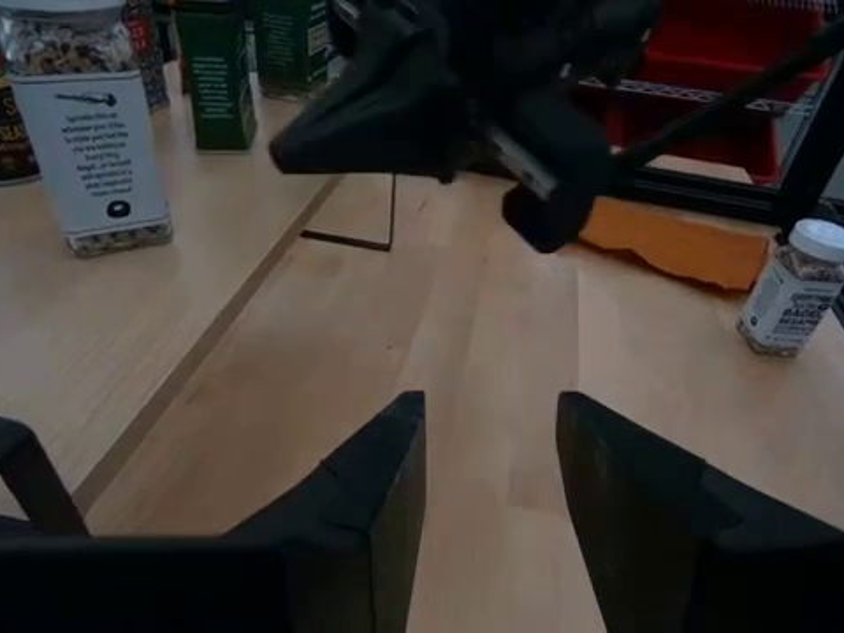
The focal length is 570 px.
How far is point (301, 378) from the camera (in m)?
0.407
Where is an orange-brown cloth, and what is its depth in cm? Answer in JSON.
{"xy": [709, 254], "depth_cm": 60.1}
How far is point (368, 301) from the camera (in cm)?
48.8
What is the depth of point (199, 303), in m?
0.229
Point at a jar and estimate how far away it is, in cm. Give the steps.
Pixel: (802, 278)
Edges: (762, 352), (834, 223)
Apparent size = sqrt((834 - 762)^2 + (352 - 223)^2) = 148 px
Actual size ≈ 11.5 cm
Depth = focal length * actual size / apparent size = 570 * 11.5 / 148 = 44.3 cm
